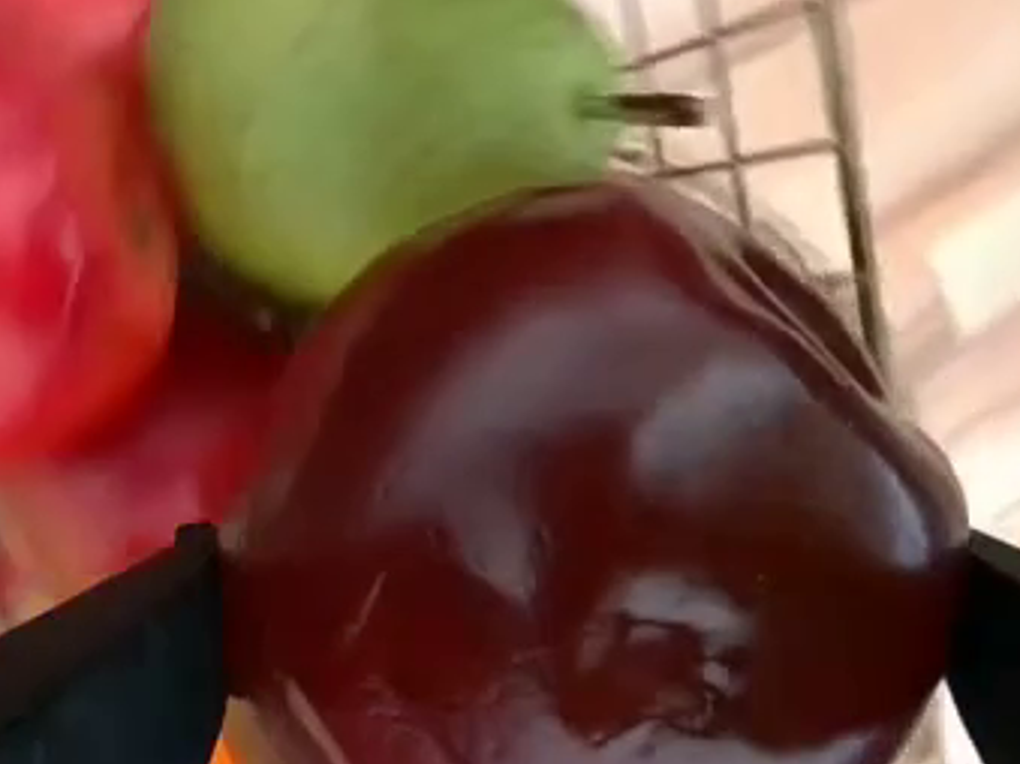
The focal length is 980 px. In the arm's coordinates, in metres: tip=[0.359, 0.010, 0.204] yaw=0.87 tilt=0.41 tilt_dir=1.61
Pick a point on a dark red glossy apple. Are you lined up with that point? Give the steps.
Dark red glossy apple: pixel (585, 588)
Spot straight below the gripper: (602, 559)
Gap right in the picture ≈ -0.012 m
Gap up in the picture ≈ 0.005 m, ignoring height (the point only appears below the landing spot because of the viewpoint)
Picture right, in the arm's axes = (cos(yaw), sin(yaw)) = (cos(0.87), sin(0.87)) = (0.645, 0.764)
Picture up, in the arm's axes = (-sin(yaw), cos(yaw)) = (-0.764, 0.645)
Move = gap right * picture right + gap up * picture up = -0.012 * (0.645, 0.764) + 0.005 * (-0.764, 0.645) = (-0.012, -0.006) m
New position = tip + move = (0.359, 0.010) + (-0.012, -0.006) = (0.347, 0.004) m
Length of the move = sqrt((-0.012)^2 + (-0.006)^2) = 0.013 m
Lined up (within 0.02 m)? 0.013 < 0.02, so yes
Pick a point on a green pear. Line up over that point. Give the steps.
Green pear: pixel (350, 73)
Spot straight below the gripper: (602, 559)
Gap right in the picture ≈ -0.017 m
Gap up in the picture ≈ 0.067 m
Picture right, in the arm's axes = (cos(yaw), sin(yaw)) = (cos(0.87), sin(0.87)) = (0.645, 0.764)
Picture up, in the arm's axes = (-sin(yaw), cos(yaw)) = (-0.764, 0.645)
Move = gap right * picture right + gap up * picture up = -0.017 * (0.645, 0.764) + 0.067 * (-0.764, 0.645) = (-0.062, 0.030) m
New position = tip + move = (0.359, 0.010) + (-0.062, 0.030) = (0.297, 0.040) m
Length of the move = sqrt((-0.062)^2 + 0.030^2) = 0.069 m
Lined up to begin with (within 0.02 m)? 0.069 >= 0.02, so no
